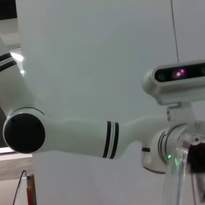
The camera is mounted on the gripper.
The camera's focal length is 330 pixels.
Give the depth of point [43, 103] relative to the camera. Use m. 0.829
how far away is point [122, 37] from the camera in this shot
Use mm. 806
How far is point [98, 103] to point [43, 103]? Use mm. 139
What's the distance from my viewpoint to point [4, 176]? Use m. 4.501
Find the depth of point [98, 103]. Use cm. 81.7
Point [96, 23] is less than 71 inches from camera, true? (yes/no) yes
